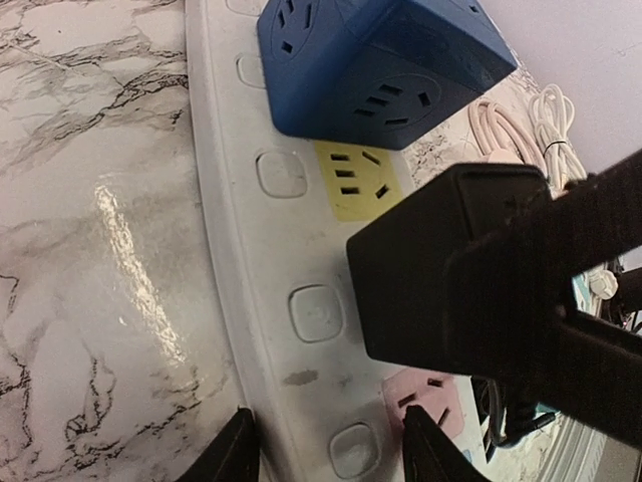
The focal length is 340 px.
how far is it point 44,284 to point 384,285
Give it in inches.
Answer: 4.0 inches.
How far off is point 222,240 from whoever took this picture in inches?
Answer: 3.7 inches.
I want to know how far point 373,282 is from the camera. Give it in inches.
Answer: 3.5 inches.
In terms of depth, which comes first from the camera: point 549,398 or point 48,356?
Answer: Point 549,398.
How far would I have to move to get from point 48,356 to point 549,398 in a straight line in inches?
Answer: 4.6 inches.
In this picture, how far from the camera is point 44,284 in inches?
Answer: 3.1 inches.
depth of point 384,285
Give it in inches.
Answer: 3.3 inches.
